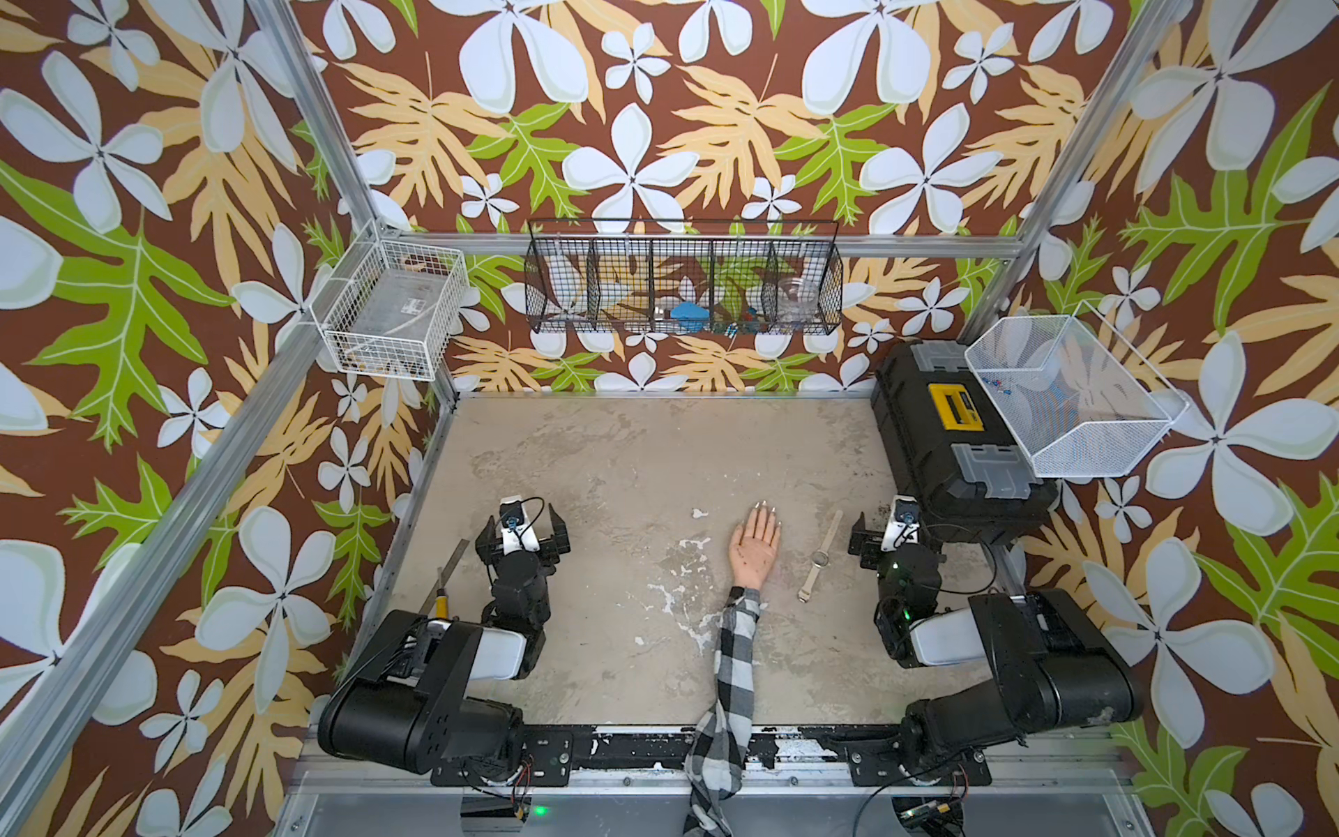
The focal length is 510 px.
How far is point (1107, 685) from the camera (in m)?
0.447
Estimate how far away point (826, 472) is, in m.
1.092
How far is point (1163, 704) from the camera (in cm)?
69.4
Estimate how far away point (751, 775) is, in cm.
74.8
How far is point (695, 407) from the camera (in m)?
1.217
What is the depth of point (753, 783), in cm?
74.7
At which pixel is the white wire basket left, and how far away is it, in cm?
(389, 310), 86.6 cm
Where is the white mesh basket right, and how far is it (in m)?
(1077, 400), 0.835 m
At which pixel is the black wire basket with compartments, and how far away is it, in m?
(633, 276), 1.001 m
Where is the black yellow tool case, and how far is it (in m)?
(961, 473), 0.869 m
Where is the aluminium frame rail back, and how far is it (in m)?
(510, 236), 0.949 m
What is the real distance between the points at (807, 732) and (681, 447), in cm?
59.4
